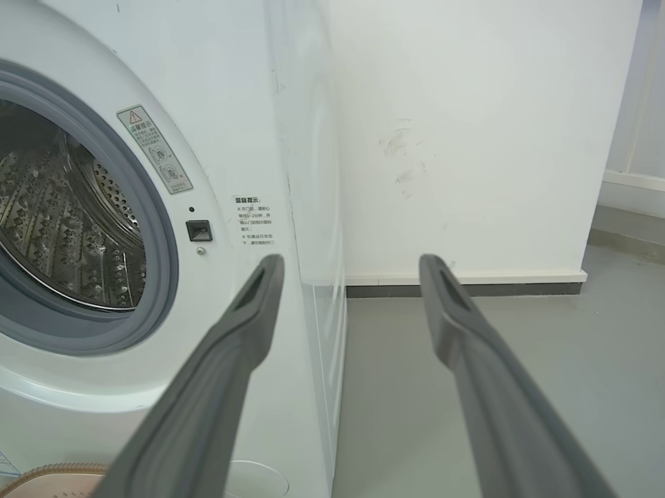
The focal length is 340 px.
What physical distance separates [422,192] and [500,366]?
0.893 m

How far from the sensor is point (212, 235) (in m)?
0.350

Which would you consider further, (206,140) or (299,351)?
(299,351)

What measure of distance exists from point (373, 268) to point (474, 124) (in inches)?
18.88

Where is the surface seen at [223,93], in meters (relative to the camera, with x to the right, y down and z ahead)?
(-0.086, -0.122, 0.270)

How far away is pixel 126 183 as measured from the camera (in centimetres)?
33.2

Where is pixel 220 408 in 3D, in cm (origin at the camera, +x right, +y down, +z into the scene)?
(-2.2, 3.1, 6.8)

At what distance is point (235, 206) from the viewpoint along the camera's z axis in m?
0.312

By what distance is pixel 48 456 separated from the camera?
1.759ft

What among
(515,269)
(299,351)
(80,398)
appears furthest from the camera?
(515,269)

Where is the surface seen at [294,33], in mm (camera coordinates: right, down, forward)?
(-36, -209, 328)

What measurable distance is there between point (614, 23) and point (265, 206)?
0.913 m

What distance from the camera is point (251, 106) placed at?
0.894 feet

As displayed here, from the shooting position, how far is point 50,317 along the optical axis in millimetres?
477

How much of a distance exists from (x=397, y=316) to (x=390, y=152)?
45.7cm

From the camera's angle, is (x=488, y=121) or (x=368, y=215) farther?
(x=368, y=215)

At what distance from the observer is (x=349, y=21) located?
0.769 meters

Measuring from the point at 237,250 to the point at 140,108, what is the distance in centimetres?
14.9

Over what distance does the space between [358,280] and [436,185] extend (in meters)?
0.368

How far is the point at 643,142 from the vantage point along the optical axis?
46.37 inches

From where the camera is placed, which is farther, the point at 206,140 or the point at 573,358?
the point at 573,358

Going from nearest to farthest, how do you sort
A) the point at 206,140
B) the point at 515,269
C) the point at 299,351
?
the point at 206,140, the point at 299,351, the point at 515,269

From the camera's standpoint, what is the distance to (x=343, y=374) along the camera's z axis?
31.46 inches
